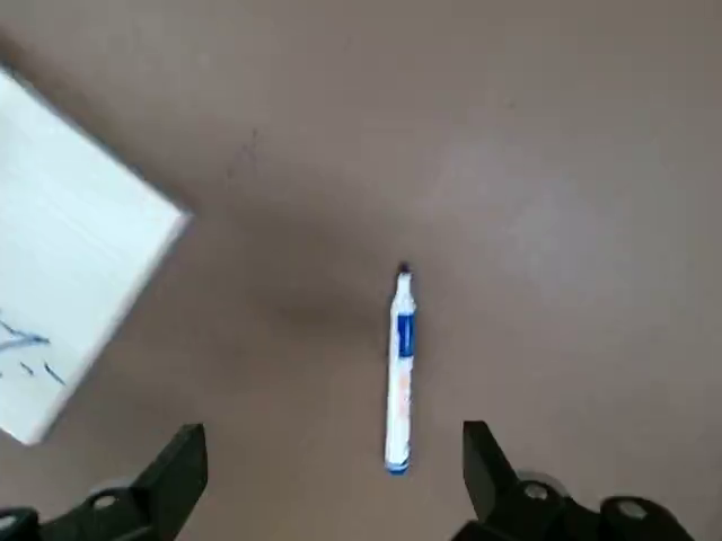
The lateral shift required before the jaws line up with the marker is 3.1 centimetres to the right.
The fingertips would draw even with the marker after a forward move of 11.4 centimetres.
